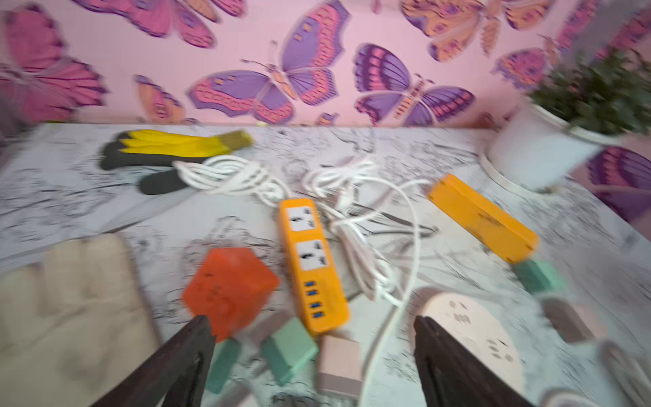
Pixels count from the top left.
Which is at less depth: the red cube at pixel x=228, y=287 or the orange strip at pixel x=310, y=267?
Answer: red cube
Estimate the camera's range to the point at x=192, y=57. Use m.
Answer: 0.389
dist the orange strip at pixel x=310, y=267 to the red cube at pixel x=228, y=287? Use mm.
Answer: 94
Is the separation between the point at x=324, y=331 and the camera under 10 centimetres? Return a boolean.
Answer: False
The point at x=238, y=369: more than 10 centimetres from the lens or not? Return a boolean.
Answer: True
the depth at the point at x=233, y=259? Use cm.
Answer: 22.9
